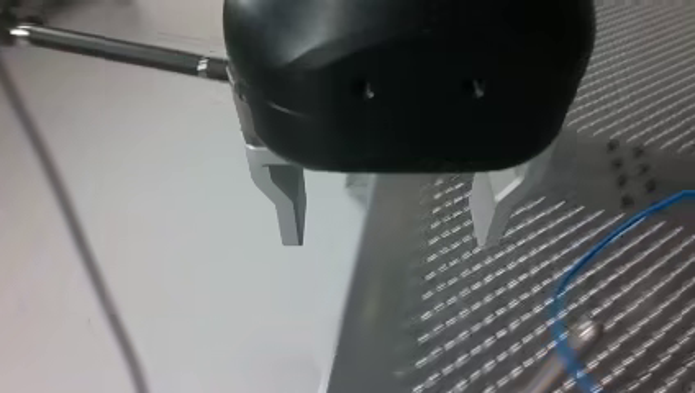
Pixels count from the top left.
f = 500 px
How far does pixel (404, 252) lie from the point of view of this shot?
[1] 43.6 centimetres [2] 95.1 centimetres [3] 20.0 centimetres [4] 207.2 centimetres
[1]
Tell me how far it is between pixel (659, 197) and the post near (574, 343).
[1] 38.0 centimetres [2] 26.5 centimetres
[1]
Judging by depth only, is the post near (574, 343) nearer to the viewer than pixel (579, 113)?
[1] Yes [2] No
[1]
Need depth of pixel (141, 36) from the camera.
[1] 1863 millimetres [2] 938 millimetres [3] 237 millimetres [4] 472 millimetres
[1]
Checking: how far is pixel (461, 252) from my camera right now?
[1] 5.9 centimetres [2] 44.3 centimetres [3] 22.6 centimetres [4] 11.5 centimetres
[2]
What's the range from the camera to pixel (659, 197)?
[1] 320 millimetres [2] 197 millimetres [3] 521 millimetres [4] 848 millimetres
[3]
